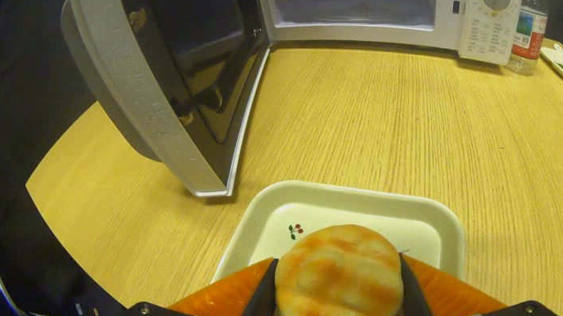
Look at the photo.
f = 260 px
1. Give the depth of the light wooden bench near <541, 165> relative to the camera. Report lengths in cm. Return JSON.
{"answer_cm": 15.0}
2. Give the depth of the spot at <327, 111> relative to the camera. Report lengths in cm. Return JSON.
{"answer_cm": 27.8}
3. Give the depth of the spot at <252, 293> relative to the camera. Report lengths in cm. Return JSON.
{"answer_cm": 10.7}
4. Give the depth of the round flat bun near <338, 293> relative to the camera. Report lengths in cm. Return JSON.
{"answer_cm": 9.8}
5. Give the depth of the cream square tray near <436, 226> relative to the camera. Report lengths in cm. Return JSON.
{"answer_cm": 15.0}
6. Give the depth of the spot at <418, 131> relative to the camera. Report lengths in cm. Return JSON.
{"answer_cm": 22.2}
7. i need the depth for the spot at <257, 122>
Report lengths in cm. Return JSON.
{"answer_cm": 29.5}
